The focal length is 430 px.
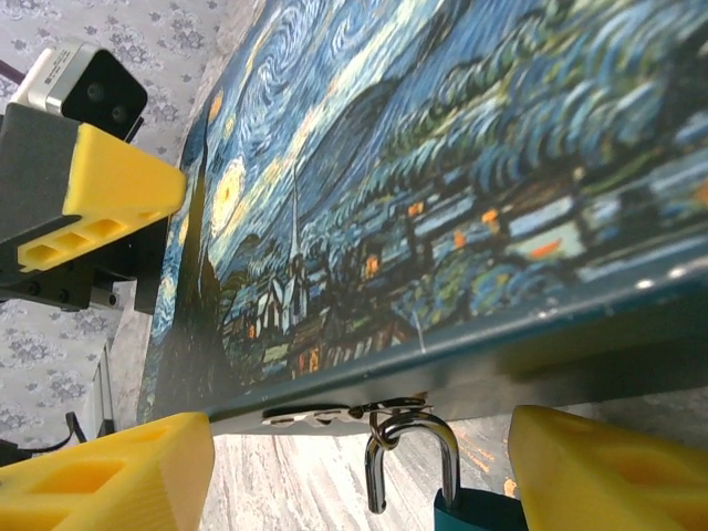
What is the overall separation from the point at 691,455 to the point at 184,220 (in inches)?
5.86

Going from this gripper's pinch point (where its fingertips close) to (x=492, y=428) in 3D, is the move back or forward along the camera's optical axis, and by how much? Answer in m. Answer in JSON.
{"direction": "forward", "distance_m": 0.025}

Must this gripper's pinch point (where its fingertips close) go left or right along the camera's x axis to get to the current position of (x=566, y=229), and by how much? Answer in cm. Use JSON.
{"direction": "right", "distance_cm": 1.9}

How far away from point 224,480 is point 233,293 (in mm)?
187

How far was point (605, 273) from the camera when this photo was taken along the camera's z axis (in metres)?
0.037

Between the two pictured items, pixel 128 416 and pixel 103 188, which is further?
pixel 128 416

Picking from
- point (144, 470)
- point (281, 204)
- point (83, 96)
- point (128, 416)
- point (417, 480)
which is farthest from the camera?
point (128, 416)

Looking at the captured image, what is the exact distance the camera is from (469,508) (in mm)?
95

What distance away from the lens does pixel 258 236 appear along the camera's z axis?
97 millimetres

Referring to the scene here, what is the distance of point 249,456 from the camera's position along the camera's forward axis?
225 mm

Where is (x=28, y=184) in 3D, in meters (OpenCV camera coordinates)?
(-0.105, -0.026, 0.137)

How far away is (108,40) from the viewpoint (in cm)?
57.4

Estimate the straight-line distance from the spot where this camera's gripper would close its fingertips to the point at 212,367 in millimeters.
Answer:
36

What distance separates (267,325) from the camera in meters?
0.083

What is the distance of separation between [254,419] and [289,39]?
0.094m

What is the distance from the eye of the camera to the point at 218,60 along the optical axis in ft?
1.732

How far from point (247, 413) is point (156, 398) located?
54 mm

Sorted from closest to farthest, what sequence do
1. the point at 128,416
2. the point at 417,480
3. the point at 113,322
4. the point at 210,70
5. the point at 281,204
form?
the point at 281,204
the point at 417,480
the point at 128,416
the point at 210,70
the point at 113,322

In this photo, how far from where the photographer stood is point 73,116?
0.655 ft

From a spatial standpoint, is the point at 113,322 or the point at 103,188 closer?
the point at 103,188

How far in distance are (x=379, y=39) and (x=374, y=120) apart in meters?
0.017

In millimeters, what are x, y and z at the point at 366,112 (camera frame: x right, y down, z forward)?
(2, -26, 74)

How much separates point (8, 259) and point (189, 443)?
10.2 cm

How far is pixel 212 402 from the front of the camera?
0.093m

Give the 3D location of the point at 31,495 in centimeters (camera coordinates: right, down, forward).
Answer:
(-4.7, 3.3, 6.2)

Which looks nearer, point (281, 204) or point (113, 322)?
point (281, 204)

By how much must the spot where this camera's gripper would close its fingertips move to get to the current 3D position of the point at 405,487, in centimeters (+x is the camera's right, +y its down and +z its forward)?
(1.5, 3.6, 4.5)
